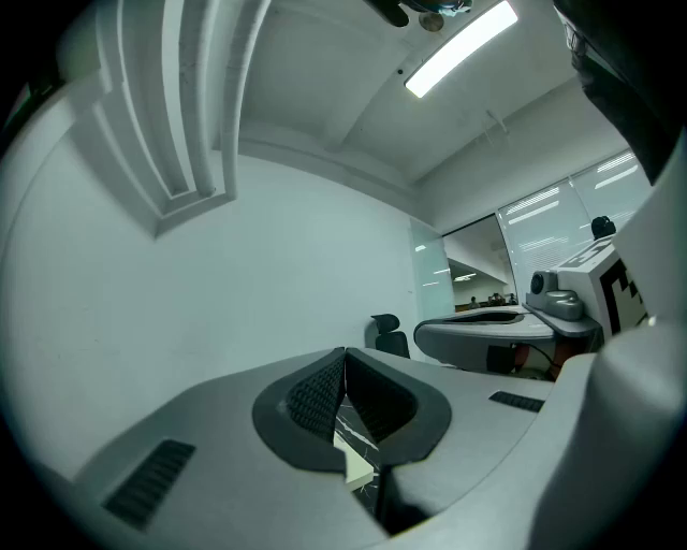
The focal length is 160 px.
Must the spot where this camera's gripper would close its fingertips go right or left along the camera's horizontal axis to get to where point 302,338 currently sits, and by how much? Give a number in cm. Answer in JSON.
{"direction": "left", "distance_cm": 32.2}

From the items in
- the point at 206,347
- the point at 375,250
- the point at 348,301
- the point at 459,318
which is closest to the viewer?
the point at 459,318

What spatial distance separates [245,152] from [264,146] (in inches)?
10.87

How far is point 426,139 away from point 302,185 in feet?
6.997

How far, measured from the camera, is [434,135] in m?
1.881

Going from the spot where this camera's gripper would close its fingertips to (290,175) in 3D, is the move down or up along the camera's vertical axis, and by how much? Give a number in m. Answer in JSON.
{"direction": "up", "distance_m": 1.023}

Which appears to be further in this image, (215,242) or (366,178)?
(366,178)

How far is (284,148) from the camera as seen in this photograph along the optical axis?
167.6 cm

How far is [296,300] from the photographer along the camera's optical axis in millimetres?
1185

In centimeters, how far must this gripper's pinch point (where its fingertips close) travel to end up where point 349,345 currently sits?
129.3

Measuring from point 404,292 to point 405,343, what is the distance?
572 mm

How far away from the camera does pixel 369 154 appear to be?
2.366m

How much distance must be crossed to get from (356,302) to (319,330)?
41.8 centimetres

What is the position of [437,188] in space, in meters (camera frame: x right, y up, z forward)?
(1.621, 1.445, 2.449)

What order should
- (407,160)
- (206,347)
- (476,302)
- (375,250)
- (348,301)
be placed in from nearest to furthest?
1. (206,347)
2. (348,301)
3. (375,250)
4. (407,160)
5. (476,302)

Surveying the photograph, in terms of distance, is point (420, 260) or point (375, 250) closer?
point (375, 250)

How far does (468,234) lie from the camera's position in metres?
3.624

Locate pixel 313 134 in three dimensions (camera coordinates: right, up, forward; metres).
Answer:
(-0.448, 1.968, 1.924)

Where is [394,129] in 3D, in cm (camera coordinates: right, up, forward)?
(73.0, 208.7, 189.3)

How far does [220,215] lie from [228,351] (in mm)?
1010

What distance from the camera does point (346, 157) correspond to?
2140 mm

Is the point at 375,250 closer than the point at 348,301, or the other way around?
the point at 348,301

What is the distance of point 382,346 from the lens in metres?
1.141

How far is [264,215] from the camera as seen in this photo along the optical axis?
123.8cm

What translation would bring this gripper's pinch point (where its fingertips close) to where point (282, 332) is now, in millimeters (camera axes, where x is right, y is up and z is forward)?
(-448, -385, 959)

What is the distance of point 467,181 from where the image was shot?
6.339 feet

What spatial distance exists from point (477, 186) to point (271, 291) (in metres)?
2.879
